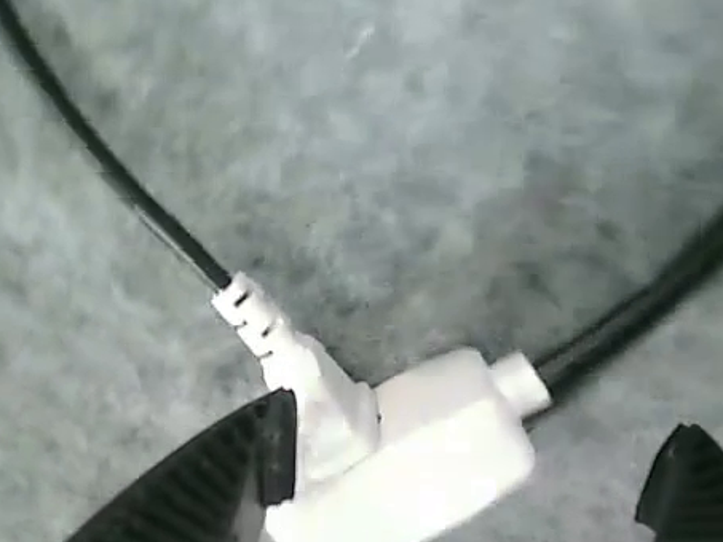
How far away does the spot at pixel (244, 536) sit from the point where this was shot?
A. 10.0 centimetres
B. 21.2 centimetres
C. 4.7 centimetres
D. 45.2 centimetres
A
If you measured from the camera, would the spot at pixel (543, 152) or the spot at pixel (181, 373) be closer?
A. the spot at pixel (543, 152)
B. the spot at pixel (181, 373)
A
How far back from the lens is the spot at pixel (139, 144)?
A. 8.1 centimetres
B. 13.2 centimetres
B
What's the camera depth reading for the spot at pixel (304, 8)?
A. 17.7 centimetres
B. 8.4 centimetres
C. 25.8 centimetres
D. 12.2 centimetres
D
